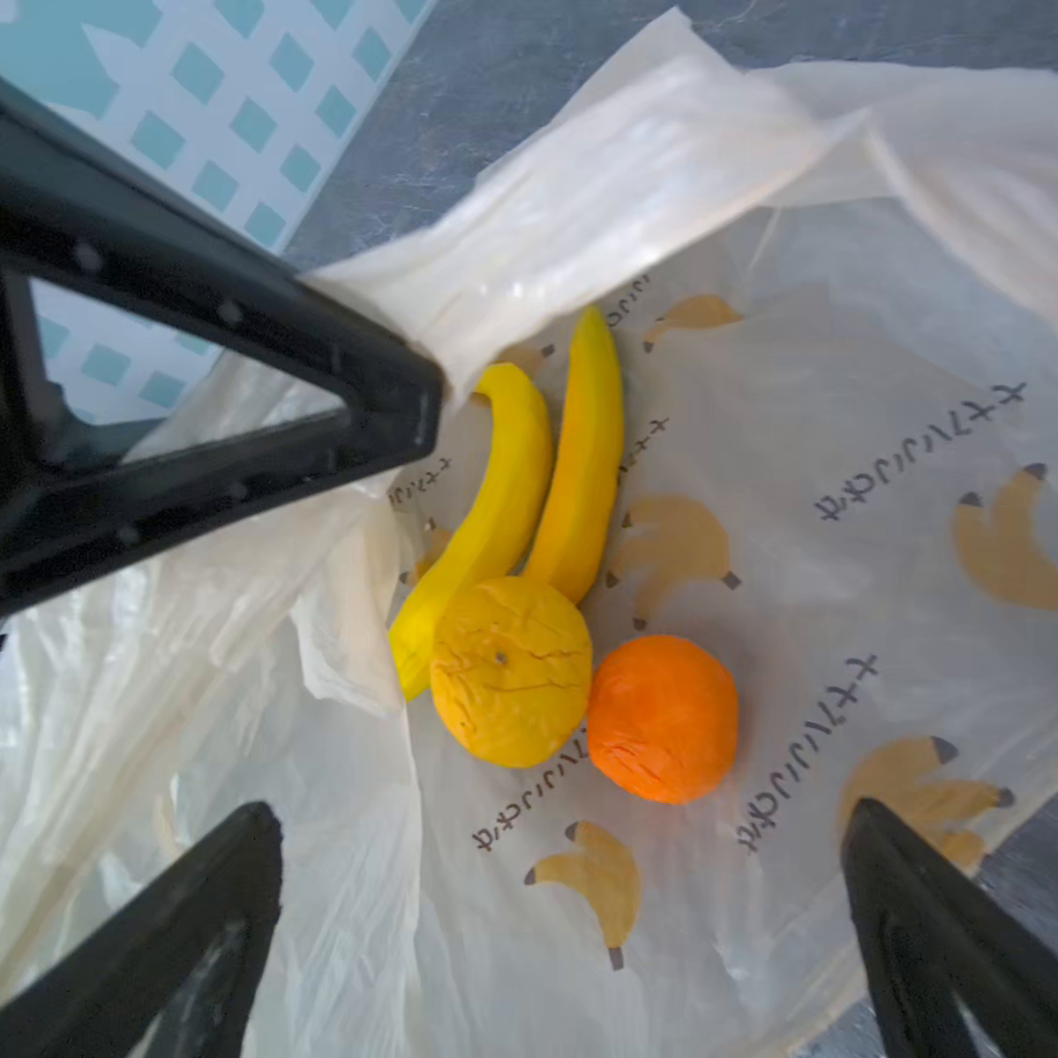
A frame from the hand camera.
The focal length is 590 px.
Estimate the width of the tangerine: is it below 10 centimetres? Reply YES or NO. YES.
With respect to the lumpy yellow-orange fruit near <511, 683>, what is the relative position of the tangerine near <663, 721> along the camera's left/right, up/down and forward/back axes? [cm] 5.7 centimetres to the right, 1.4 centimetres down, 0.4 centimetres forward.
